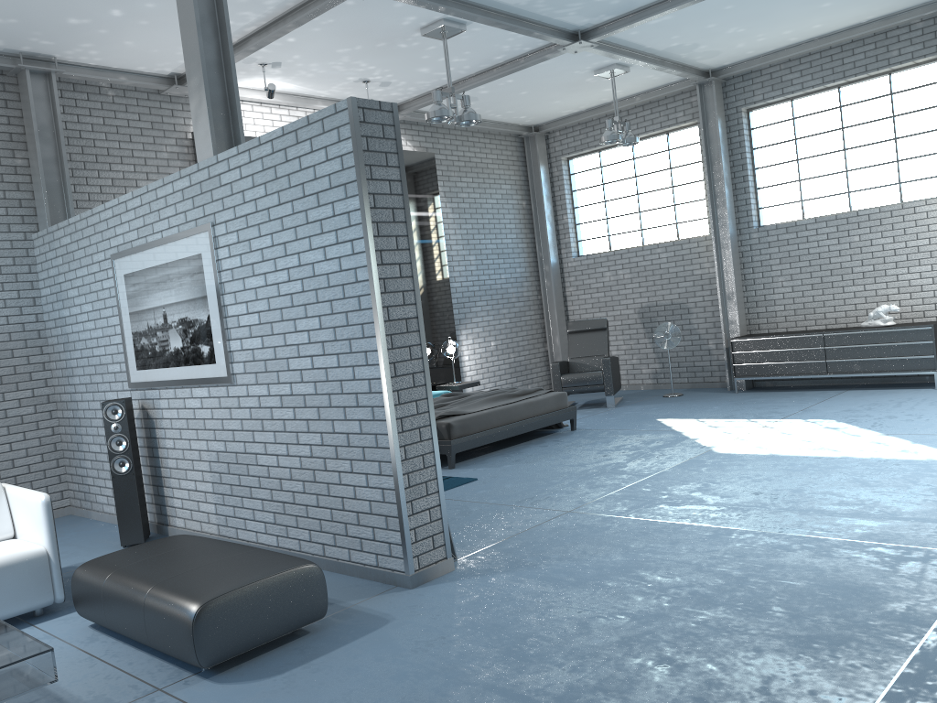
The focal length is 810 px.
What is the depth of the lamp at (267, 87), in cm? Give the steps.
Endpoints: (266, 62), (268, 99)
Actual span ≈ 35.6 cm
Span in pixels = √((268 - 266)² + (99 - 62)²) = 37 px
Distance = focal length × actual span / span in pixels = 810 × 35.6 / 37 = 779.4 cm
